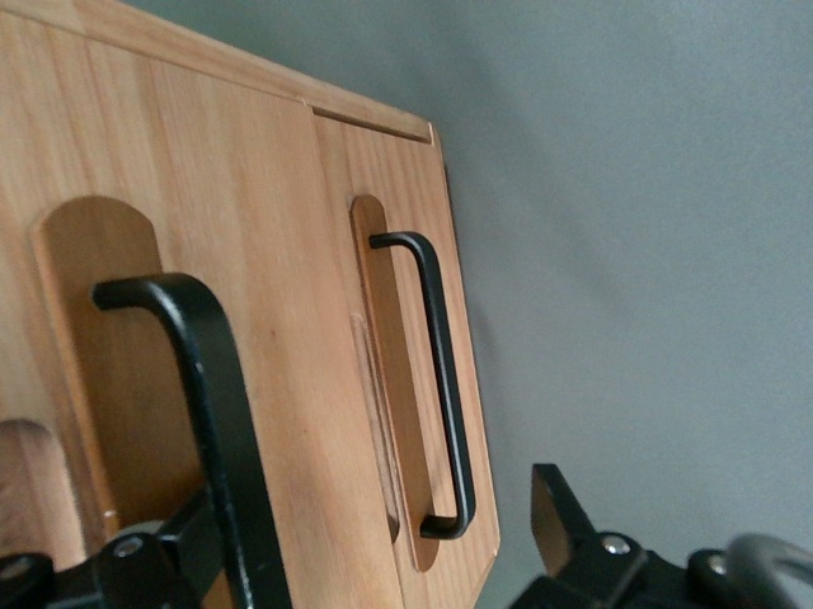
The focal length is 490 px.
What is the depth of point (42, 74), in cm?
11.7
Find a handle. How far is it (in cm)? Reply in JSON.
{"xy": [187, 310], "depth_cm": 10.5}
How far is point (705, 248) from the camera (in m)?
0.298
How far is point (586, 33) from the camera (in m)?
0.303
